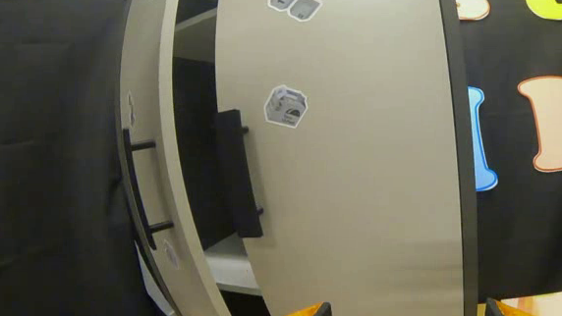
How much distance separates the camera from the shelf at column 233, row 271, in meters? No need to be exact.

0.51m

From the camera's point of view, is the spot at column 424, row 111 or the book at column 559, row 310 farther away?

The book at column 559, row 310

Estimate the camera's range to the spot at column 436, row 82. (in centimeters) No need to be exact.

26cm

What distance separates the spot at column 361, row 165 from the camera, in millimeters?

299mm

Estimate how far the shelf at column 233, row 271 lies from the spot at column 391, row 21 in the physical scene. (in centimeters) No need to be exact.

48cm

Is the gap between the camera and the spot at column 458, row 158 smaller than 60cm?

Yes

